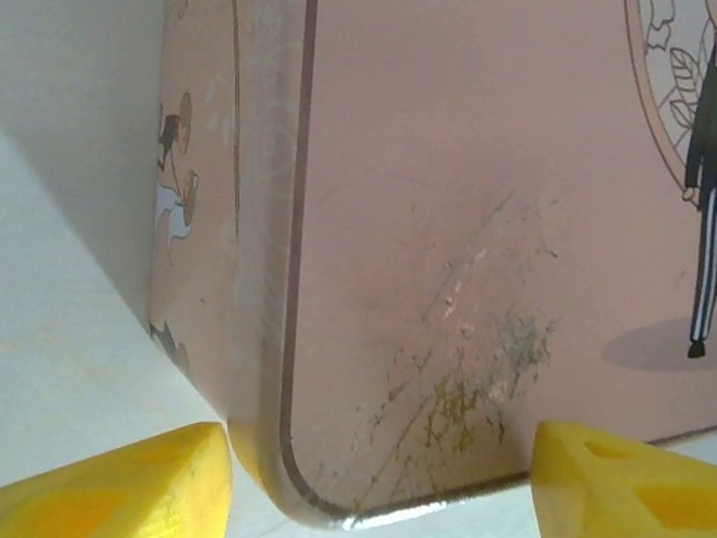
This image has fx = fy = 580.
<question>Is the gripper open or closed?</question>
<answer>It is open.</answer>
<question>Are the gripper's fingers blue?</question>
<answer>No, they are not.</answer>
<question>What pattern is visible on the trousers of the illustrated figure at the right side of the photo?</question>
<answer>The trousers have dark and light vertical stripes.</answer>
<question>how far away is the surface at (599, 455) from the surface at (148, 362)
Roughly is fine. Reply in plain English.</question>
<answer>11 centimetres</answer>
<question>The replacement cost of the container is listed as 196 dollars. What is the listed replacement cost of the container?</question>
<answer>196 dollars</answer>
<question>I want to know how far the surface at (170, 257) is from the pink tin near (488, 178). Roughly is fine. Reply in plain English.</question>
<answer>The distance is about 7 centimetres.</answer>
